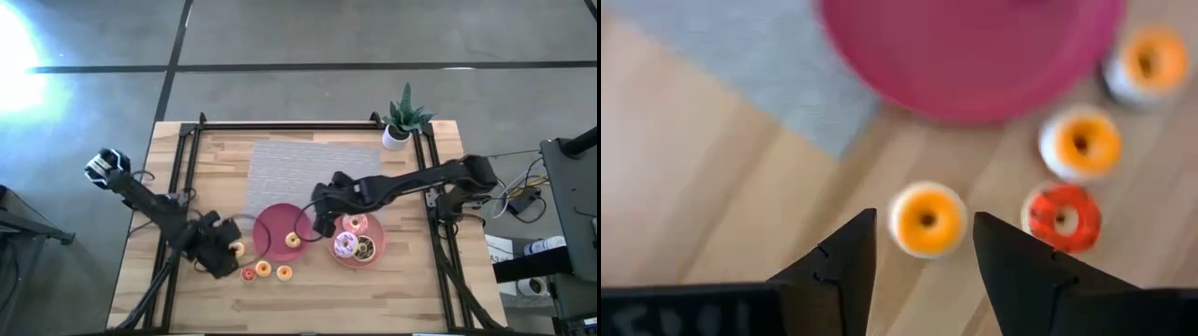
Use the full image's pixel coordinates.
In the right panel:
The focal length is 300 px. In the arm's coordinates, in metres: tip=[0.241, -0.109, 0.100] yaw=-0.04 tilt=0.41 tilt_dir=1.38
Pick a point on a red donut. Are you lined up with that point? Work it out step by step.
Red donut: at (1064, 216)
Where the gripper would land: (906, 205)
Gap right in the picture ≈ 0.123 m
Gap up in the picture ≈ -0.010 m
Picture right, in the arm's axes = (cos(yaw), sin(yaw)) = (cos(-0.04), sin(-0.04)) = (0.999, -0.040)
Picture up, in the arm's axes = (-sin(yaw), cos(yaw)) = (0.040, 0.999)
Move = gap right × picture right + gap up × picture up = 0.123 × (0.999, -0.040) + (-0.010) × (0.040, 0.999) = (0.122, -0.015) m
Goal = tip + move = (0.241, -0.109) + (0.122, -0.015) = (0.363, -0.124) m
Distance to move = √(0.122² + (-0.015)²) = 0.123 m
Lined up (within 0.02 m)? 0.123 ≥ 0.02, so no
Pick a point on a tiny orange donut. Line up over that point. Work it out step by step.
Tiny orange donut: at (926, 220)
Where the gripper would land: (906, 205)
Gap right in the picture ≈ 0.016 m
Gap up in the picture ≈ -0.011 m
Picture right, in the arm's axes = (cos(yaw), sin(yaw)) = (cos(-0.04), sin(-0.04)) = (0.999, -0.040)
Picture up, in the arm's axes = (-sin(yaw), cos(yaw)) = (0.040, 0.999)
Move = gap right × picture right + gap up × picture up = 0.016 × (0.999, -0.040) + (-0.011) × (0.040, 0.999) = (0.016, -0.012) m
Goal = tip + move = (0.241, -0.109) + (0.016, -0.012) = (0.257, -0.121) m
Distance to move = √(0.016² + (-0.012)²) = 0.02000 m
Already lined up (within 0.02 m)? 0.02000 ≥ 0.02, so no
